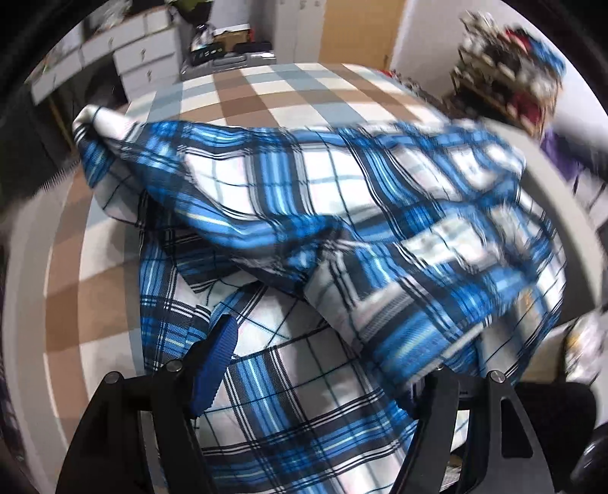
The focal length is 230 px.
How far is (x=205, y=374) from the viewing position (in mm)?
71

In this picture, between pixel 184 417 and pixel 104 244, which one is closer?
pixel 184 417

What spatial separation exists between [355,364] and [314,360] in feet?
0.087

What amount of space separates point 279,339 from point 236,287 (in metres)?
0.042

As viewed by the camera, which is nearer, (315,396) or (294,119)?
(315,396)

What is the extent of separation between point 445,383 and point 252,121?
305mm

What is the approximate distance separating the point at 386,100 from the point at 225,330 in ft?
1.419

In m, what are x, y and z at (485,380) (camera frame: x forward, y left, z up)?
(0.070, -0.082, -0.055)

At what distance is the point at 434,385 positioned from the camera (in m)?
0.073

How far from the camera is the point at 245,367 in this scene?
12.8cm

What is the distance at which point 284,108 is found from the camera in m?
0.267

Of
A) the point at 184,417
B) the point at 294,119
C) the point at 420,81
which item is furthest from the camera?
the point at 420,81

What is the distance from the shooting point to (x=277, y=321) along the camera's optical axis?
14.1cm

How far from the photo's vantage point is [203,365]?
2.81 inches

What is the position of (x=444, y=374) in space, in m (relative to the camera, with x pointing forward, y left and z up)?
(0.076, -0.059, -0.048)

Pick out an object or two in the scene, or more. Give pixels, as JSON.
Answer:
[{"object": "shoe rack", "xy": [509, 68]}]

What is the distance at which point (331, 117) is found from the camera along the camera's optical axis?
0.268 metres

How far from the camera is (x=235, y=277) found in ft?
0.478
